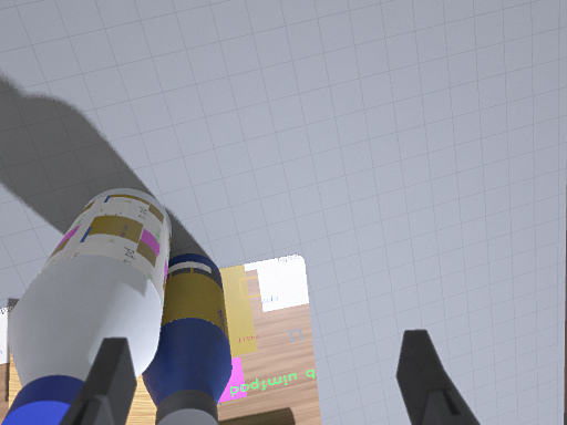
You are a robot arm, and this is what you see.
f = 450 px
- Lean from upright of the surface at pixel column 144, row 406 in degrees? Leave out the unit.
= 90
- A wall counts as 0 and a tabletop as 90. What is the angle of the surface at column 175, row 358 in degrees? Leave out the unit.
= 22
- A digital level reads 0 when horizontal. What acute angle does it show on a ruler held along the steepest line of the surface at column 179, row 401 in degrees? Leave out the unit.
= 90
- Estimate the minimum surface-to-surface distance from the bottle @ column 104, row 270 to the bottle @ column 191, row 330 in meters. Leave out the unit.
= 0.005
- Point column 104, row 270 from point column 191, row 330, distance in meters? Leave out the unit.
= 0.067
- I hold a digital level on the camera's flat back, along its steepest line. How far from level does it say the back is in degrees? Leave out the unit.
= 22
